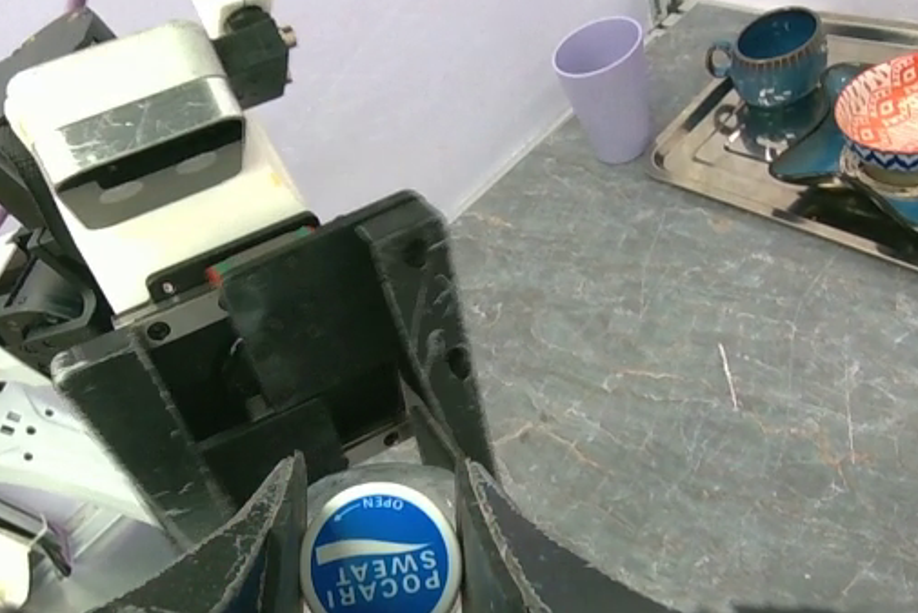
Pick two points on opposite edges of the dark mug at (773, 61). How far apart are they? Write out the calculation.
True size ≈ 9.2 cm
Opposite edges: (750, 21), (796, 100)
Size in the image = √((796 − 750)² + (100 − 21)²) = 91 px
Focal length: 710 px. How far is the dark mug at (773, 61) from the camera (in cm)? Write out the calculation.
Depth = focal length × true size / size in the image = 710 × 9.2 / 91 = 71.8 cm
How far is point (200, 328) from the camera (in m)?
0.195
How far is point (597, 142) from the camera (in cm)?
76.1
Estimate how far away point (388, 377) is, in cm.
22.7
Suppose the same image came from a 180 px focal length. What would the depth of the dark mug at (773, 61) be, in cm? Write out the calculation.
Depth = focal length × true size / size in the image = 180 × 9.2 / 91 = 18.2 cm
